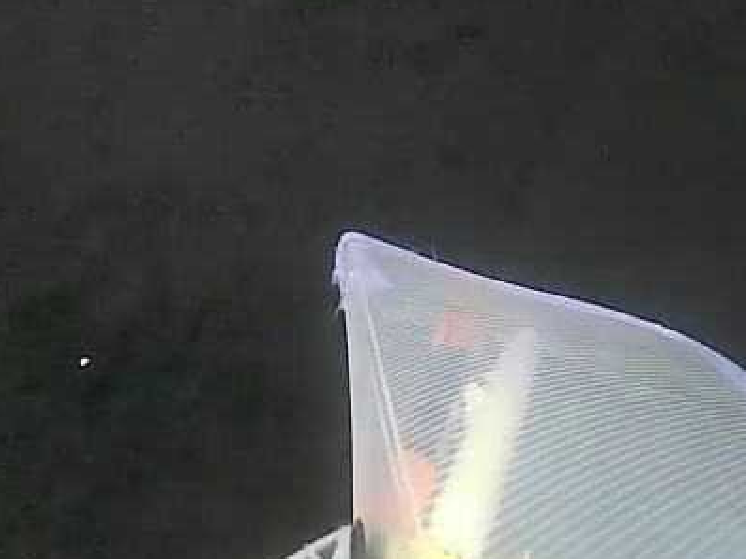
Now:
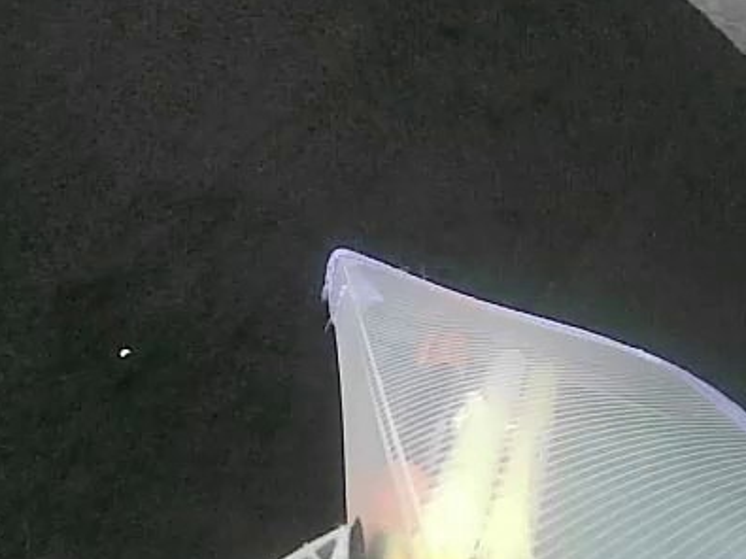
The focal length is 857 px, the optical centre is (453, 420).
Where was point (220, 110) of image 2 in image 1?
[142, 105]
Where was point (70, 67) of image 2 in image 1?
out of view
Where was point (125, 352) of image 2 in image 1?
[85, 361]
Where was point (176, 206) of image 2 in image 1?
[115, 209]
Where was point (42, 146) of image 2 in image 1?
out of view
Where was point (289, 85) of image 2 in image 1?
[208, 67]
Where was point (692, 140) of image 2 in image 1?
[632, 45]
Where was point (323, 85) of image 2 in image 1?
[243, 60]
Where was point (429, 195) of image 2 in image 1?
[367, 151]
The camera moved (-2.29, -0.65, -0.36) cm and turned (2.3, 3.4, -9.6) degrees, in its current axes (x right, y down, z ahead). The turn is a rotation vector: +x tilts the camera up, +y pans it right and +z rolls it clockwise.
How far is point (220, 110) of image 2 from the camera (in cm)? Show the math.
Same point in image 1: (142, 105)
Lens distortion: small
With the camera's turn undone = (142, 105) rotated by (-2.3, -3.4, 9.6) degrees = (144, 85)
Shift in x = 144 - 220 = -76 px
Pixels from centre = 144 - 453 = -309 px
Depth = (focal length · move right - pixels from centre · move ahead) / shift = (857 · (-2.29) - (-309) · (-0.36)) / (-76) = (-1962.53 - 111.24) / (-76) = -2073.77 / (-76) = 27.3 cm
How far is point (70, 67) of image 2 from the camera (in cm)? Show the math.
Same point in image 1: out of view, so can't triangulate
Depth by eye ≈ 26.7 cm
